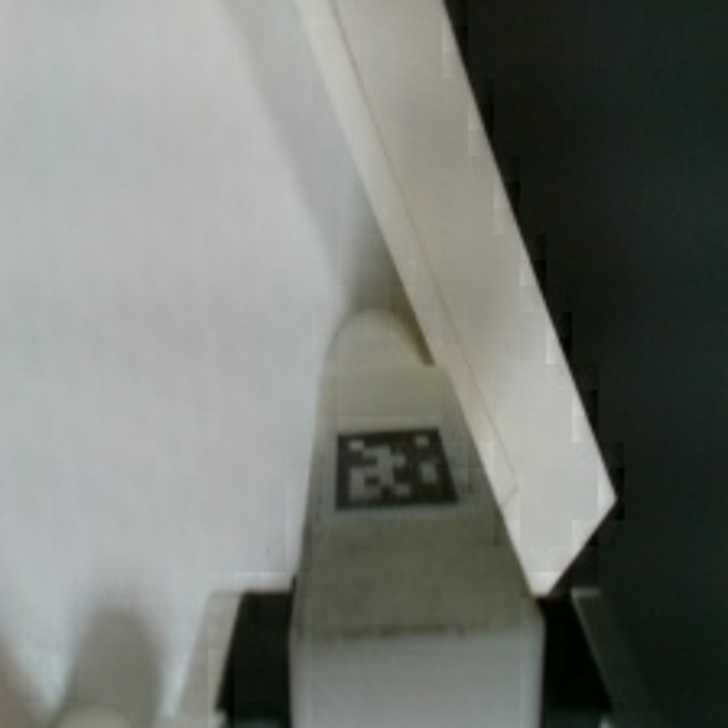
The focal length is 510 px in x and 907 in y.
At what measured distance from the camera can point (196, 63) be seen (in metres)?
0.135

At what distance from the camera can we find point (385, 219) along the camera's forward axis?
120 mm

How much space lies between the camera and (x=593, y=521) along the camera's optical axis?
13.8 centimetres

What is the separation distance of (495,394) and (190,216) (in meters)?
0.086

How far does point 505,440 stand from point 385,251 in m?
0.045

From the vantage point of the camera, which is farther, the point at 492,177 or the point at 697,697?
the point at 697,697

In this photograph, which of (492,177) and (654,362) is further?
(654,362)

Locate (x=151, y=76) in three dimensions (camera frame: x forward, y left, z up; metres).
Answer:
(0.135, 0.057, 0.041)

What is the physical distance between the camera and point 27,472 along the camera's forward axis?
148mm

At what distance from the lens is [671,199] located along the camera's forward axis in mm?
155

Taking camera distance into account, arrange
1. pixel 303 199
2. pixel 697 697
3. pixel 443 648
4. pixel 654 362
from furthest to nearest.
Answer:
pixel 697 697 > pixel 654 362 > pixel 303 199 > pixel 443 648

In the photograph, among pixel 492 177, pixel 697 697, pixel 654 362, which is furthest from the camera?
pixel 697 697

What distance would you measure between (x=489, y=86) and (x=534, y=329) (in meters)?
0.044

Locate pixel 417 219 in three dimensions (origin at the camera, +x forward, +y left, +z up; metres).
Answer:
(0.121, -0.011, 0.018)

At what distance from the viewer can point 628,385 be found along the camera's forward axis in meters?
0.163

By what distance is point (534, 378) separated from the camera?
13.0 centimetres

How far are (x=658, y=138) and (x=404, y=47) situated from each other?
86mm

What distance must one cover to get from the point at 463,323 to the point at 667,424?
3.39 inches

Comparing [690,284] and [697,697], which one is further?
[697,697]

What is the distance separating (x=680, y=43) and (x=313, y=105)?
0.106m

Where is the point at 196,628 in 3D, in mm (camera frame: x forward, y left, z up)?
(160, 54, -47)

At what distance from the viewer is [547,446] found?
0.133m

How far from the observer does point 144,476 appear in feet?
0.496
